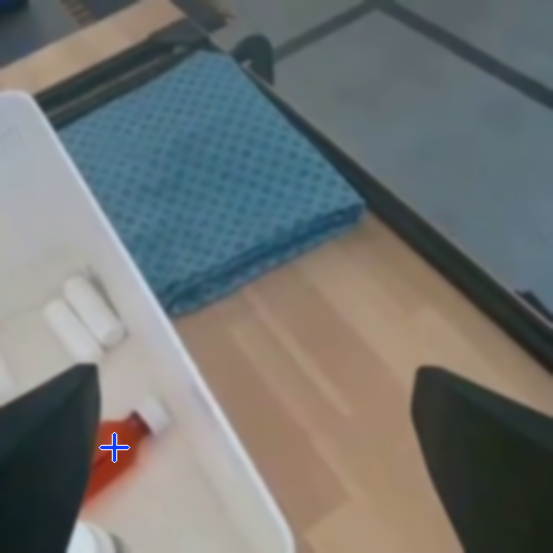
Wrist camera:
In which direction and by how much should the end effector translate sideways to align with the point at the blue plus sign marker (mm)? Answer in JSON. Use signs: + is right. {"right_mm": -78}
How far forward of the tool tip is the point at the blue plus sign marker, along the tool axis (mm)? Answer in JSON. {"estimate_mm": 279}
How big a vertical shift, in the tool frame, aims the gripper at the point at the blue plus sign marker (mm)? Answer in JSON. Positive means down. {"down_mm": 209}
